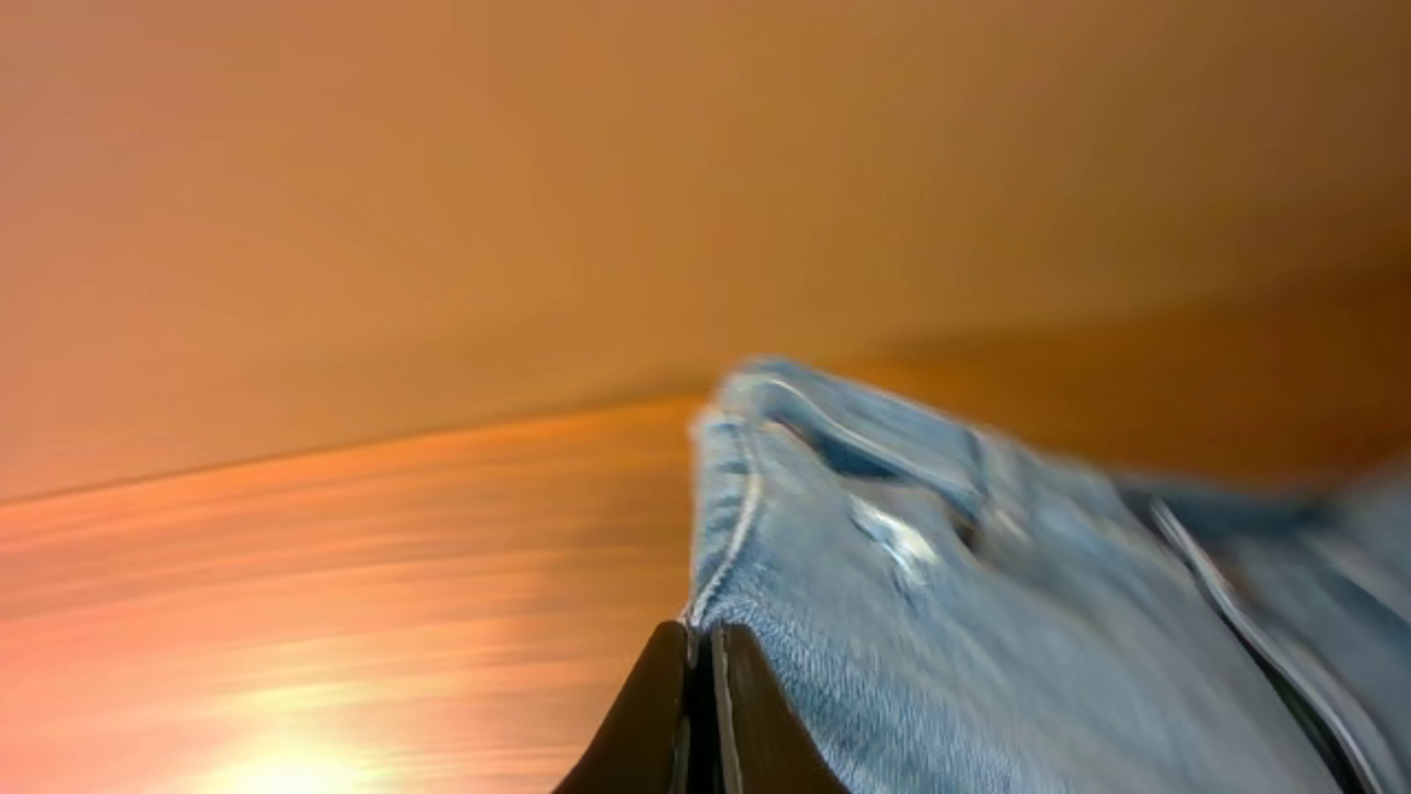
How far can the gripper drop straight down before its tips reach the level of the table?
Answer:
10.4 inches
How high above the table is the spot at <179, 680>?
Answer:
0.0 inches
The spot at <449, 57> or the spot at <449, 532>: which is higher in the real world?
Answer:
The spot at <449, 57>
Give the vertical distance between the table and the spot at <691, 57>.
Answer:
8.5 inches
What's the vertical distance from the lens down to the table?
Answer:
14.1 inches
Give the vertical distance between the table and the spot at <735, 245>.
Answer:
4.5 inches
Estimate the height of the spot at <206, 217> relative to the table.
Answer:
7.6 inches
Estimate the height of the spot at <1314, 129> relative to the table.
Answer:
4.5 inches
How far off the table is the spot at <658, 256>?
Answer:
4.6 inches
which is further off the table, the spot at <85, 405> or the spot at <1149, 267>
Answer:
The spot at <85, 405>
